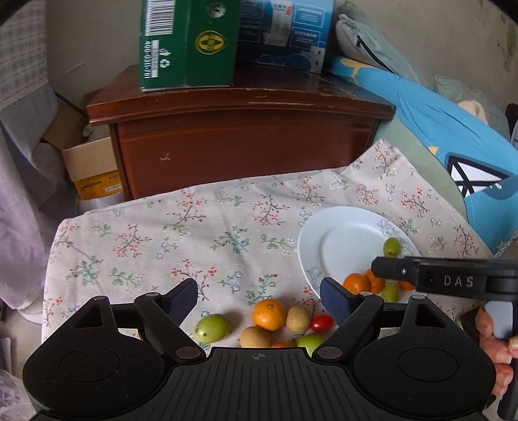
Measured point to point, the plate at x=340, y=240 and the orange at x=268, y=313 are 16.7 centimetres apart.
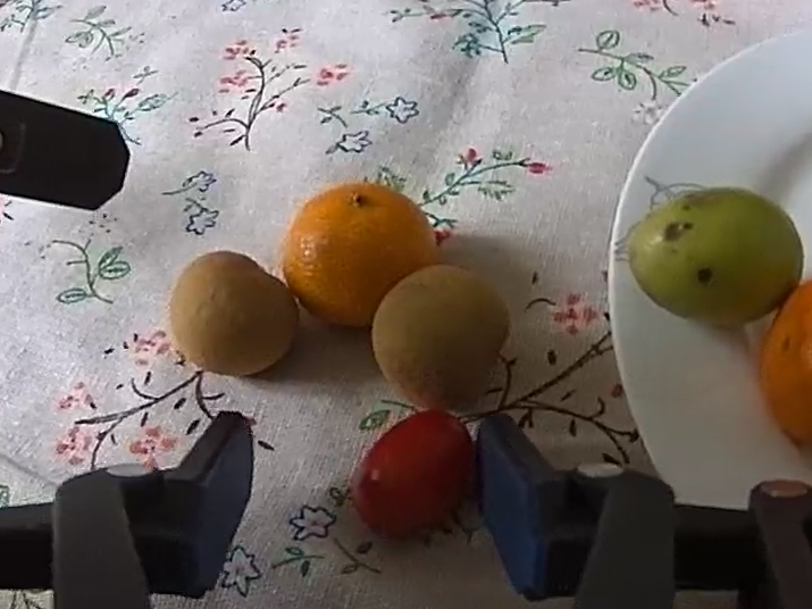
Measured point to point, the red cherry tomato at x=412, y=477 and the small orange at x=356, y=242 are 5.7 centimetres apart.
